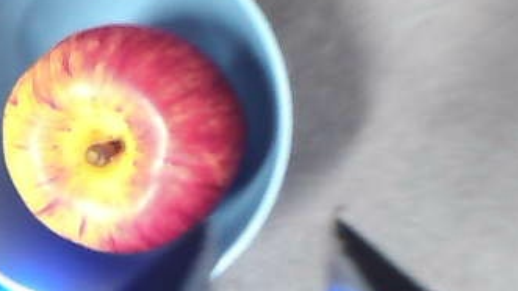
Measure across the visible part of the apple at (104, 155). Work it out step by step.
Physical size ≈ 7.1 cm
Endpoints: (40, 220), (204, 56)
Size in pixels = √((204 − 40)² + (220 − 56)²) = 232 px
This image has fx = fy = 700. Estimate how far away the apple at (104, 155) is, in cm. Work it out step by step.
Depth = focal length × physical size / size in pixels = 700 × 7.1 / 232 = 21.4 cm
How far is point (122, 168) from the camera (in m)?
0.213
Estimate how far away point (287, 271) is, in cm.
10.6
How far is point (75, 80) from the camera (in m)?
0.214
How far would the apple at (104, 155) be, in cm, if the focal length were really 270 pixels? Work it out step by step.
Depth = focal length × physical size / size in pixels = 270 × 7.1 / 232 = 8.3 cm
